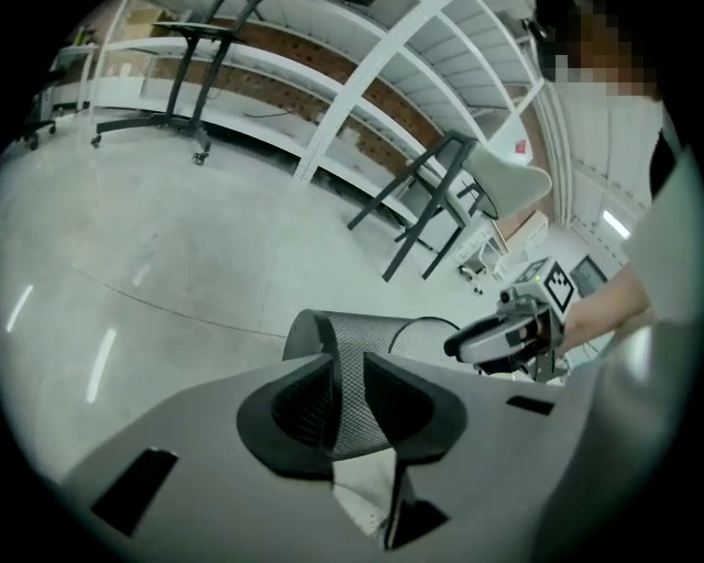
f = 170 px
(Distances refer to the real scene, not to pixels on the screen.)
Prompt: Judging from the image, how far is the point at column 482, row 312 from the point at column 465, row 319?
Response: 72.0 centimeters

Prompt: depth of the point at column 465, row 319
Response: 101.7 centimeters

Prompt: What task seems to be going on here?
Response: Someone appears to be using hand-held grippers to handle a dark mesh container.

Prompt: For this image, determine the depth of the stool at column 484, row 181.
Response: 41.8 centimeters

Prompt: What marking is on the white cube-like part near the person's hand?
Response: A black and white square marker

Prompt: Kindly provide the distance between the point at column 216, row 267 and the stool at column 484, row 181.
Response: 81.4 centimeters

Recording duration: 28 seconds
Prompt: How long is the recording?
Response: 28 seconds

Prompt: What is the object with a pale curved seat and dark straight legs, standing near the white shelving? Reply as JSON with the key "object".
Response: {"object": "chair"}

